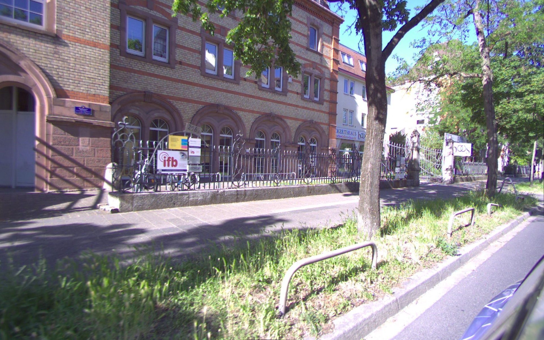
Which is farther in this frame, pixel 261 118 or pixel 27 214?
pixel 261 118

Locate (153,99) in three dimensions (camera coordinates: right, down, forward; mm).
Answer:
(-4880, -2763, 11916)

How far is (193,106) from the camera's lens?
42.9 ft

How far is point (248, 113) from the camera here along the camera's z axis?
49.5ft

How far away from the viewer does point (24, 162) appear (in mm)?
8922

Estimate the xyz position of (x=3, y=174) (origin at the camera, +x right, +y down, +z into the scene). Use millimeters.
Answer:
(-8445, 251, 8963)

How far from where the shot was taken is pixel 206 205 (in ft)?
22.3

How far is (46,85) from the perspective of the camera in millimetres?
8023

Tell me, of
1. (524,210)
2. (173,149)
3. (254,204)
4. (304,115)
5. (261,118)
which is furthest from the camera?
(304,115)

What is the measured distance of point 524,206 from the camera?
364 inches

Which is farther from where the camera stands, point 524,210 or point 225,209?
point 524,210

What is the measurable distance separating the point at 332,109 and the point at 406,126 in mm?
32411

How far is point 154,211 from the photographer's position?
5.97 metres

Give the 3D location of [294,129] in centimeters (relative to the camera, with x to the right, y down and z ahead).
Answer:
(162, -222, 1738)

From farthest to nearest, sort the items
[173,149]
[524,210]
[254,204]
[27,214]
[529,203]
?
[529,203] → [524,210] → [254,204] → [173,149] → [27,214]

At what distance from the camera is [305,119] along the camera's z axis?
18036 millimetres

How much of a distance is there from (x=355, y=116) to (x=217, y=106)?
20.3m

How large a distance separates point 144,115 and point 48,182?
4630mm

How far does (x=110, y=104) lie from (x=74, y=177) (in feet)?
10.9

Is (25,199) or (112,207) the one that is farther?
(25,199)

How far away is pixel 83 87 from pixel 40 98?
1121mm

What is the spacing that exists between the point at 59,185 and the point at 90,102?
101 inches

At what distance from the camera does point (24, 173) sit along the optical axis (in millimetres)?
8894
